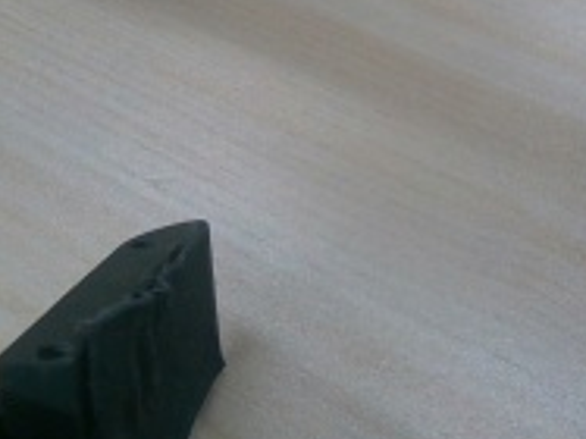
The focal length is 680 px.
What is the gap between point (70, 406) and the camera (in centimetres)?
6.4

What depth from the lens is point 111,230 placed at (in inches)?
4.94

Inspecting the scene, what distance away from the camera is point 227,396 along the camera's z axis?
0.356ft

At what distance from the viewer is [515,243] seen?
0.113 metres

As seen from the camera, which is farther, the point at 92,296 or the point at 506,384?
the point at 506,384

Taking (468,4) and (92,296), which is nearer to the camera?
(92,296)

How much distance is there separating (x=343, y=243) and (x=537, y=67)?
5.3cm

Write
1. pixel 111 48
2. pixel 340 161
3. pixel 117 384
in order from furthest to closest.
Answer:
pixel 111 48, pixel 340 161, pixel 117 384

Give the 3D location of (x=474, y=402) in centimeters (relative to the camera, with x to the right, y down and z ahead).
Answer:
(2.8, 2.8, 10.1)

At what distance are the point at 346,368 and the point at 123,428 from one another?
0.044m

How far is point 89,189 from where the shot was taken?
0.427 ft

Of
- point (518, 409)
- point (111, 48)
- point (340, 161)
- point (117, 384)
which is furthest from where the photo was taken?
point (111, 48)

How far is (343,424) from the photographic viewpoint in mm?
103

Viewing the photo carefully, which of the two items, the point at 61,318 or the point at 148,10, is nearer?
the point at 61,318

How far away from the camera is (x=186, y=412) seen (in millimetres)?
86

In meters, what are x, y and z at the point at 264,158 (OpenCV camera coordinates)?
(-0.005, -0.011, 0.128)

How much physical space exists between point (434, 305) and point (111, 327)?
0.187 feet

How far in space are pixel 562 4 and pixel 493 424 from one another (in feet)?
0.290

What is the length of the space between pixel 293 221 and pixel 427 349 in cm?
3.3

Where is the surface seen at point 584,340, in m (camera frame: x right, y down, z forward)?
(0.046, 0.019, 0.103)

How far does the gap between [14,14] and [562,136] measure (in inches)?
4.59

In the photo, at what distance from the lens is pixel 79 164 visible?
0.133 meters

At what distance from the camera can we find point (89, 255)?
12.4 centimetres
